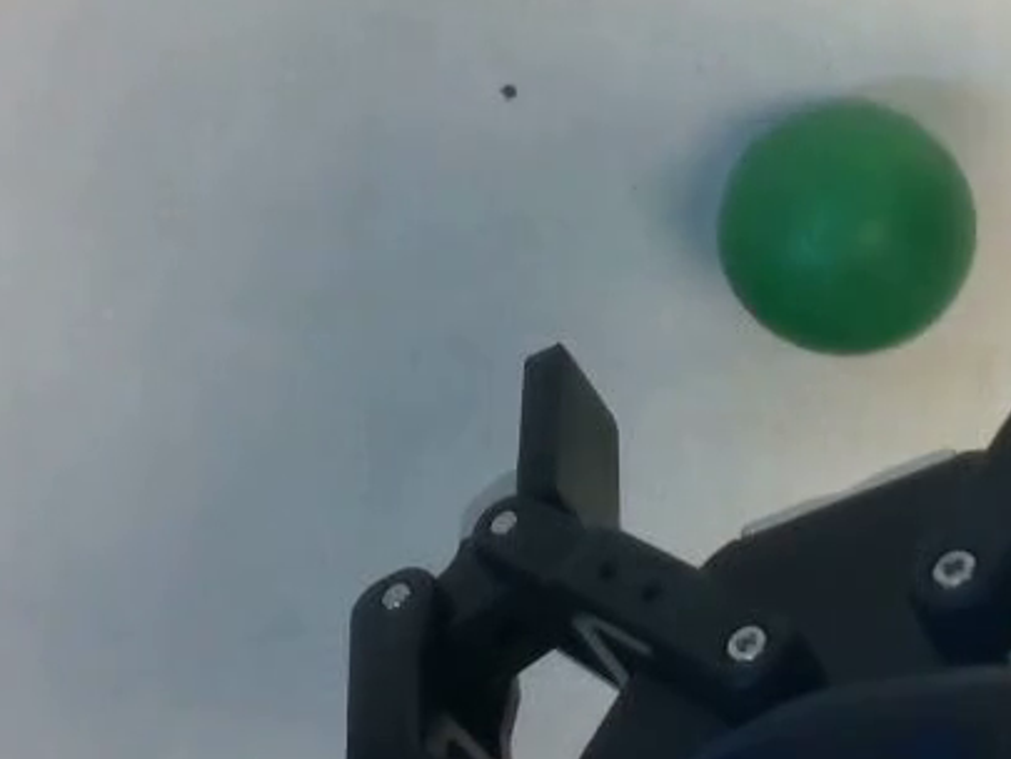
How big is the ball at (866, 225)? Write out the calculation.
Actual span ≈ 4.3 cm
Endpoints: (717, 225), (974, 225)
Span in the image = 974 − 717 = 257 px
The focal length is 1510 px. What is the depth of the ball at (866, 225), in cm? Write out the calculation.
Distance from the camera = focal length × actual span ÷ span in the image = 1510 × 4.3 ÷ 257 = 25.3 cm
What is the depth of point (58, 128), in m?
0.286
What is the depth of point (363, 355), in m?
0.315
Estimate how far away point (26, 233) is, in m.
0.302
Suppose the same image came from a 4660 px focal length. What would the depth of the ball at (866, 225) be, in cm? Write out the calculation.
Distance from the camera = focal length × actual span ÷ span in the image = 4660 × 4.3 ÷ 257 = 78.0 cm
